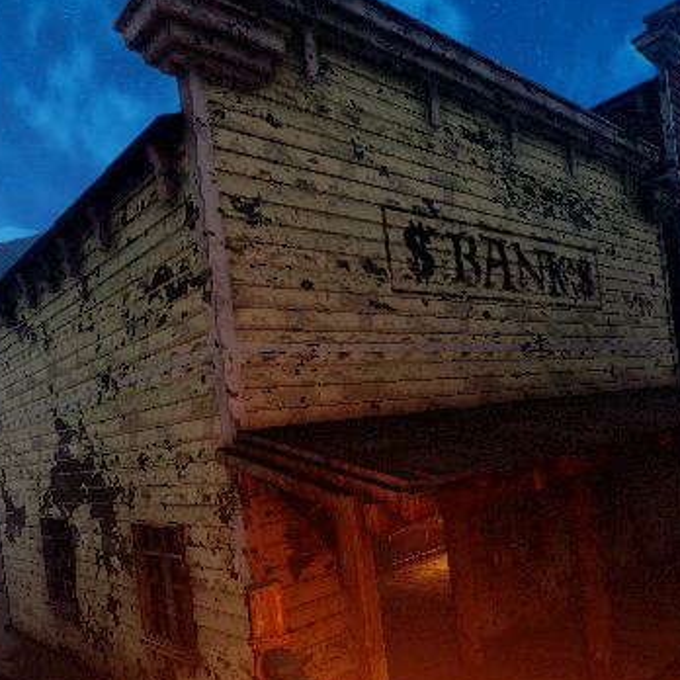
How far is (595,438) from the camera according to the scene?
5.77 metres

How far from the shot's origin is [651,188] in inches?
464

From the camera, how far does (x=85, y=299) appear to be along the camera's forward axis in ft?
29.1

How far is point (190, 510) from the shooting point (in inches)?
263

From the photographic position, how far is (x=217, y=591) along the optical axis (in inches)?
246

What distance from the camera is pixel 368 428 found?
613 cm

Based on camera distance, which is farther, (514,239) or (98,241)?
(514,239)

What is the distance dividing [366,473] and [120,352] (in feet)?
15.0

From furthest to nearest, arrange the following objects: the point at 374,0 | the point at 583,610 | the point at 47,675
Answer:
1. the point at 47,675
2. the point at 374,0
3. the point at 583,610

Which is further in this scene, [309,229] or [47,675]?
[47,675]

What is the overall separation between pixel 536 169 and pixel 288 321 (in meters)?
5.48

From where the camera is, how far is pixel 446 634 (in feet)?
28.0

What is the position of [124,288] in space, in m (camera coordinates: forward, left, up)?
(7.82, 2.40, 0.53)

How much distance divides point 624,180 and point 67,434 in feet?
34.4

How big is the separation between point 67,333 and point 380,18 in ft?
19.1

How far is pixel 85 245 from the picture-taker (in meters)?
8.78

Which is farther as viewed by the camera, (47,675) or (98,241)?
(47,675)

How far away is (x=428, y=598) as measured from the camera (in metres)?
10.3

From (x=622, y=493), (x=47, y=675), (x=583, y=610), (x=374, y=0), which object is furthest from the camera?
(x=47, y=675)

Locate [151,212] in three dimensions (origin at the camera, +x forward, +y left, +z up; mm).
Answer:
(7160, 1887, 1272)

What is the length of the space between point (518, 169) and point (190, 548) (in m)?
7.04

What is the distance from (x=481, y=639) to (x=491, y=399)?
3.14 metres

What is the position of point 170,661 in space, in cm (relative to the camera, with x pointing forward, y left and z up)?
(719, 193, -373)
